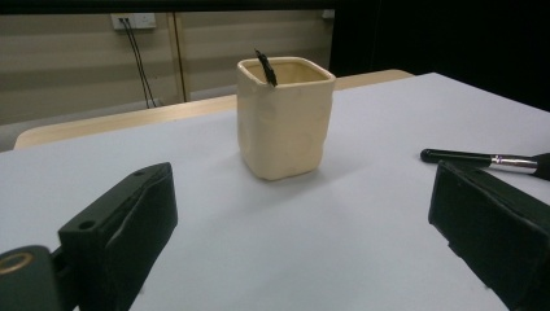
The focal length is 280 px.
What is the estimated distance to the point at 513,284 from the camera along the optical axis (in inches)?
2.58

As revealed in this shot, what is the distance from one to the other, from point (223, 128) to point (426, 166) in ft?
0.87

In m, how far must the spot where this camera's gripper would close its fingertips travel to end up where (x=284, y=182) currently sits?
0.19

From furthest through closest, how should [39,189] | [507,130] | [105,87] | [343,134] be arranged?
[105,87], [507,130], [343,134], [39,189]

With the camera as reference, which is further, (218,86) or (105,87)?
(218,86)

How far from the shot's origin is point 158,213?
8.2cm

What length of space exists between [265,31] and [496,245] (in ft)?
5.54

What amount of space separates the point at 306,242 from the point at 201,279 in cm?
8.9

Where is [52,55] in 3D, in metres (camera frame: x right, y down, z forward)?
(-0.874, -0.394, 1.094)

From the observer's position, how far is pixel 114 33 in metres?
1.17

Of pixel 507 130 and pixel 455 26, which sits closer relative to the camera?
pixel 507 130

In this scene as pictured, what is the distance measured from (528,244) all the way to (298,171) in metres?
0.25

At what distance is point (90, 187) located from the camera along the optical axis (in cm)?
28.0

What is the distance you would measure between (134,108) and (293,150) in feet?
4.35

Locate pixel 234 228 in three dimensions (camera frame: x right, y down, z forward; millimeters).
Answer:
(-36, 65, 248)

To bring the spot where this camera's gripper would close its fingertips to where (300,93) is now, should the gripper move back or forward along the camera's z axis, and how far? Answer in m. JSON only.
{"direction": "forward", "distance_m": 0.135}

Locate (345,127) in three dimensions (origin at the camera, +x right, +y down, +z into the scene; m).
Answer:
(0.103, -0.041, 0.415)

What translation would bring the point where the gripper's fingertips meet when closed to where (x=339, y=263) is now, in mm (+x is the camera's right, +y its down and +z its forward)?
(41, 79, 111)

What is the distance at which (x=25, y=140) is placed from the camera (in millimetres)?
374

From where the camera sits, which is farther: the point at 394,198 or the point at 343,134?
the point at 343,134

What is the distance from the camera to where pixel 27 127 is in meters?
1.16

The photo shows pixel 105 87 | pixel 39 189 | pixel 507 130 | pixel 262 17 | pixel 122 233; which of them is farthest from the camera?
pixel 262 17

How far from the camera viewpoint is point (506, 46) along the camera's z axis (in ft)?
3.08

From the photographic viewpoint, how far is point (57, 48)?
1.09 meters

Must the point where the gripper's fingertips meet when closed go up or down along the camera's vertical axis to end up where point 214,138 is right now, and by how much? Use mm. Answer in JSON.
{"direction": "up", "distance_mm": 30}

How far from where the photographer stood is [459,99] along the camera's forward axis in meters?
0.53

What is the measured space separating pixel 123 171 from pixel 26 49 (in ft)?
3.75
